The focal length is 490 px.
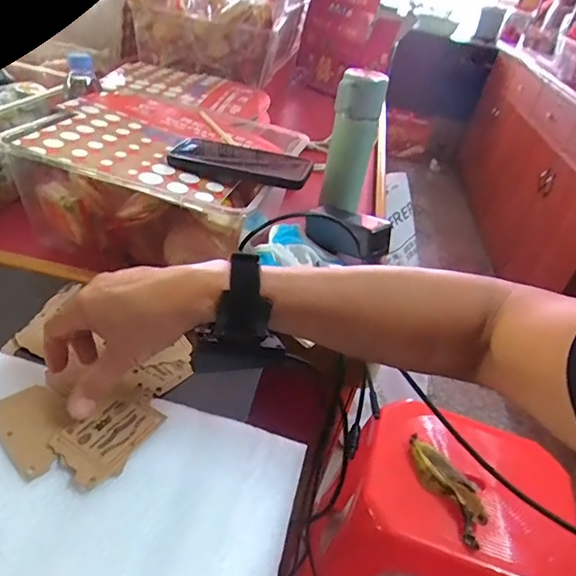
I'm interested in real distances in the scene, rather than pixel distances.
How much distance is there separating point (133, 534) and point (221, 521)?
58 mm

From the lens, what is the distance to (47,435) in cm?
35.7

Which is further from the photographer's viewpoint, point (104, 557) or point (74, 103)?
point (74, 103)

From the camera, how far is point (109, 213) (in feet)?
1.909

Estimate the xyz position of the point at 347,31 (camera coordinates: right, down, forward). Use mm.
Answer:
(205, -879, 1664)

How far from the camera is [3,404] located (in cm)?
37.1

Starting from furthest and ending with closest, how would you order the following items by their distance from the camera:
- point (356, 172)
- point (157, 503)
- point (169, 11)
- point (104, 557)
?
point (169, 11)
point (356, 172)
point (157, 503)
point (104, 557)

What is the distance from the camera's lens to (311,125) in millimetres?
1567

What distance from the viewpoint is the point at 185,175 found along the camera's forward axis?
0.561 meters

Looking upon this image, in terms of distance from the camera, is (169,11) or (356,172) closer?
(356,172)

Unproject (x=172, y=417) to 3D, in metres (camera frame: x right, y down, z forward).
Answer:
(-0.092, 0.103, 0.390)

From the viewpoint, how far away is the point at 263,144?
28.03 inches

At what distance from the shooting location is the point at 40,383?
1.306 feet

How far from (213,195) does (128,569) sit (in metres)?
0.367

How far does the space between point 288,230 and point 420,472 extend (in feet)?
1.362

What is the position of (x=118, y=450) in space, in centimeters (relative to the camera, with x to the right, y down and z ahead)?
(-12.4, 11.9, 35.7)

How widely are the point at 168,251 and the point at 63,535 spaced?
0.340m

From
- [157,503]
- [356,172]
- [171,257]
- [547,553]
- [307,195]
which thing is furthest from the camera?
[307,195]

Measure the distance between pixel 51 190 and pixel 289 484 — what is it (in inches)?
17.21

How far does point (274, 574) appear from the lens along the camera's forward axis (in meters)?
0.318

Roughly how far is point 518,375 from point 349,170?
0.548 metres

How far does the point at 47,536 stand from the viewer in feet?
0.990

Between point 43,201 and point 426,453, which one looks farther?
point 426,453
